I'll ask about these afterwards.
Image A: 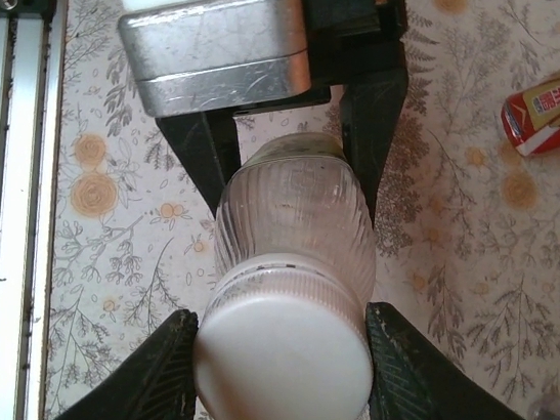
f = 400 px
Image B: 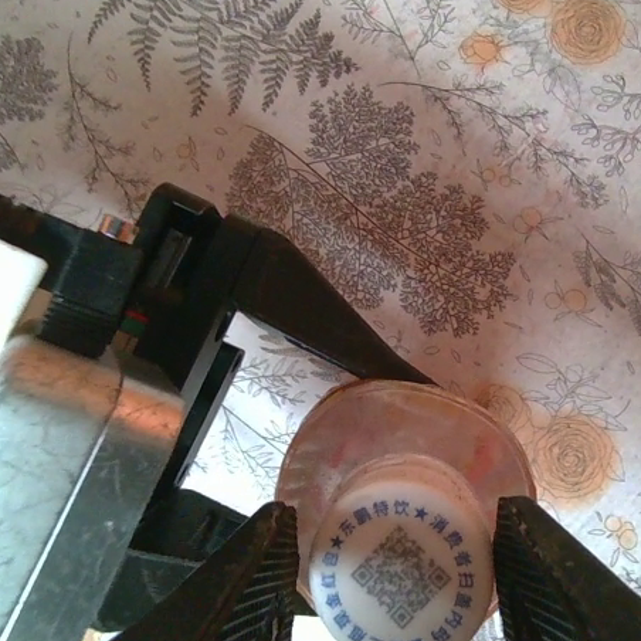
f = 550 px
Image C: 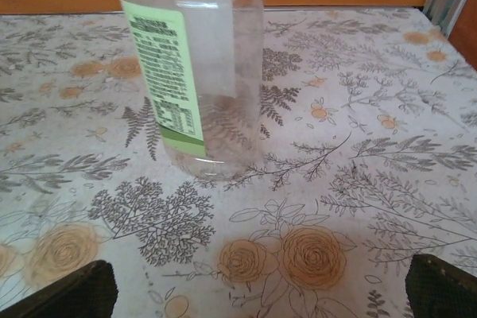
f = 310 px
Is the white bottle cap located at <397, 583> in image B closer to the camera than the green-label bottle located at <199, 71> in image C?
yes
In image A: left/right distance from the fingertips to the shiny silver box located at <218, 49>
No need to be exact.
13 mm to the left
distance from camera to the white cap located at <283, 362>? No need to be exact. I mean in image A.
86 mm
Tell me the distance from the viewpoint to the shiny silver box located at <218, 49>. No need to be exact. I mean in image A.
86 mm
